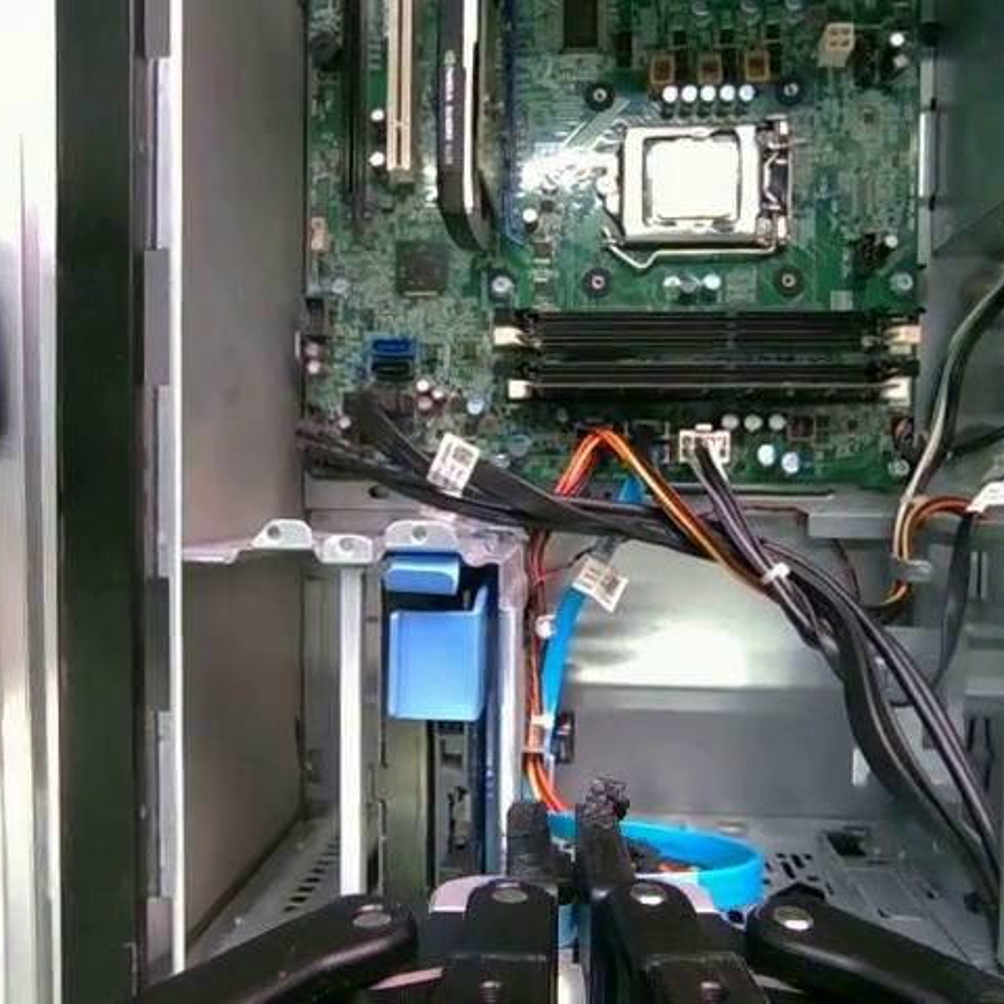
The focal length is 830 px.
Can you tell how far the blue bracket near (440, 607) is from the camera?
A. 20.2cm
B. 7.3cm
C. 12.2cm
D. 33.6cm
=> A.
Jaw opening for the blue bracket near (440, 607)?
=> 2.5cm
